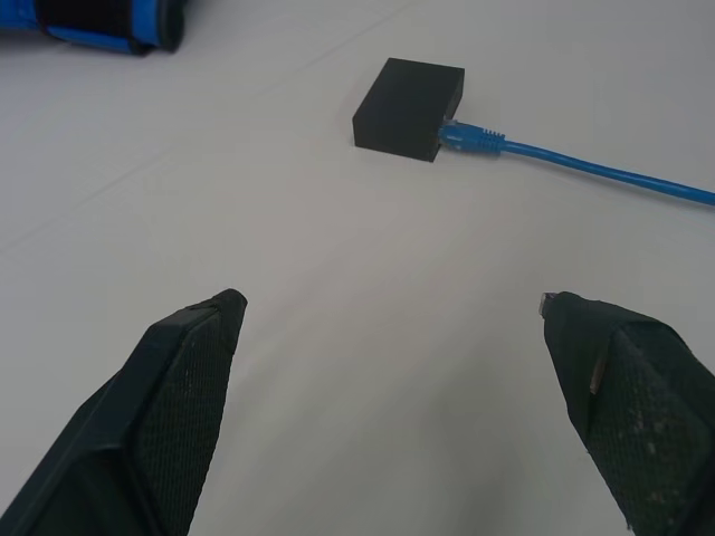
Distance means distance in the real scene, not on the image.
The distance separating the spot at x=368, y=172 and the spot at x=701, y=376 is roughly 16.9cm.
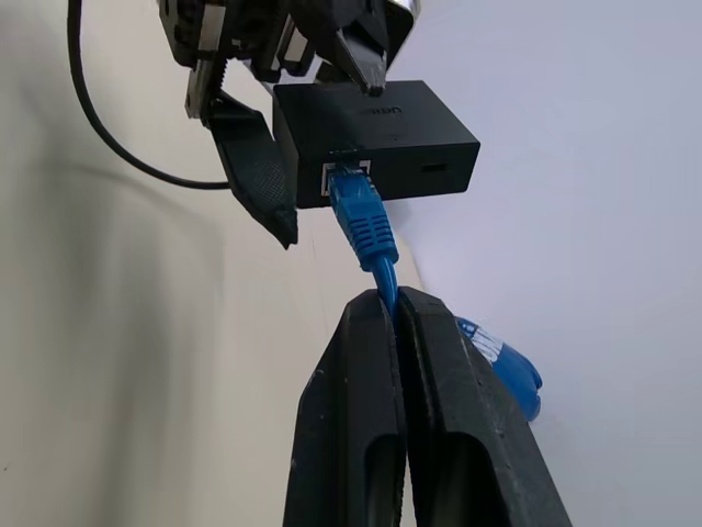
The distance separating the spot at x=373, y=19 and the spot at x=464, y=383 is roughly 10.2cm.
